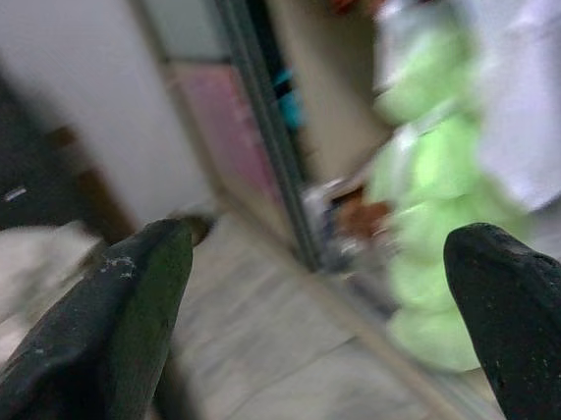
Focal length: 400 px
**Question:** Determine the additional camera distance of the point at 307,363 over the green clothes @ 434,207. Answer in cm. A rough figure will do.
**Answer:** About 49 cm

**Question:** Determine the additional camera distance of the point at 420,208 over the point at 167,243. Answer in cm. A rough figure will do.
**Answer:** About 48 cm

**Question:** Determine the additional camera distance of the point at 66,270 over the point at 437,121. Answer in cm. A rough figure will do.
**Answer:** About 45 cm

